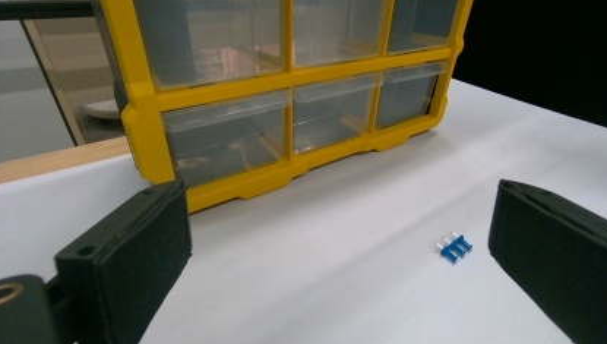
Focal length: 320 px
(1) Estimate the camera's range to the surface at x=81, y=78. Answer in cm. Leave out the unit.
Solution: 118.4
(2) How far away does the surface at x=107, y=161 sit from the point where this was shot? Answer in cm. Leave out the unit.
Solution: 38.2
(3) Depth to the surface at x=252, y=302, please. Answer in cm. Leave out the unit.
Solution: 23.4
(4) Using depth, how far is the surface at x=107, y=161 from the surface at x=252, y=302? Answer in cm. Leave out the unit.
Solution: 27.1
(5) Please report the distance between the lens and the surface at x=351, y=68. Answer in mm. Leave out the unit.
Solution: 331
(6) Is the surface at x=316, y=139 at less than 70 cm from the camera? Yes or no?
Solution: yes
